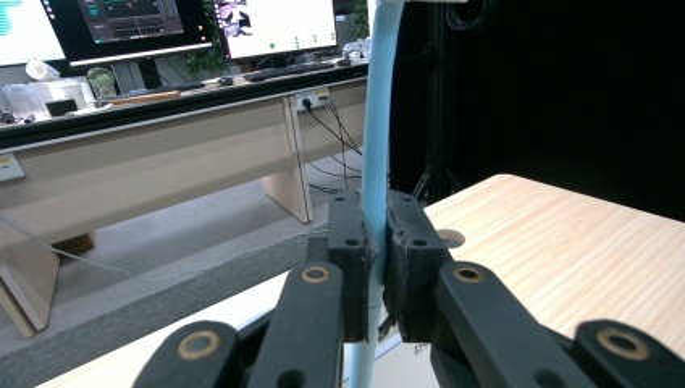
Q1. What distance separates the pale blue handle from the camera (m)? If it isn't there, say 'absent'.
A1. 0.09 metres

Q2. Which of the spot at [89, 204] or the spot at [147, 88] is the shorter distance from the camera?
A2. the spot at [89, 204]

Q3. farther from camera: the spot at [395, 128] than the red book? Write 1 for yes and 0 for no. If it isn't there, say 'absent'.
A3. absent

